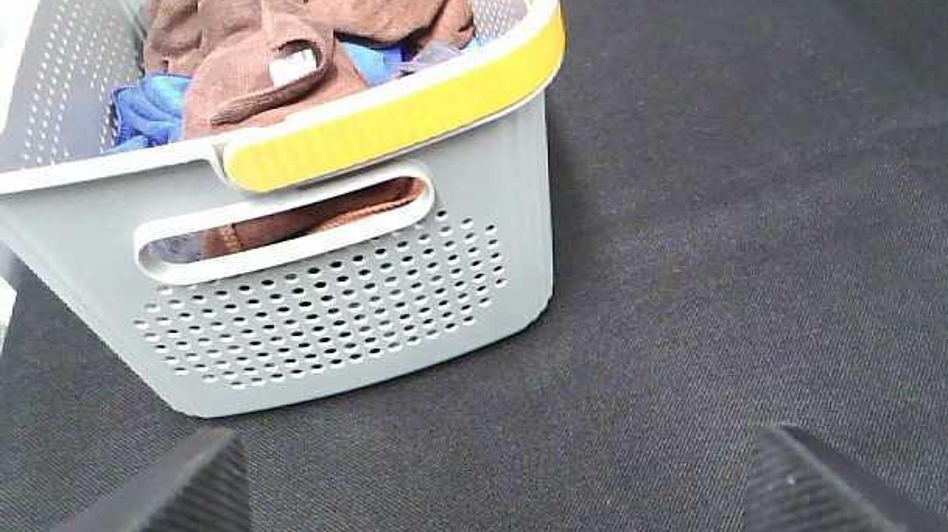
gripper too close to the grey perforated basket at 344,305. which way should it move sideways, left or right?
right
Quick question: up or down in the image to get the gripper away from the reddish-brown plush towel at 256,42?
down
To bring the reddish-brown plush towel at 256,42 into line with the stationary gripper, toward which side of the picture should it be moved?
right
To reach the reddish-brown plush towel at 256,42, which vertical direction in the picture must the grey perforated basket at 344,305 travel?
up
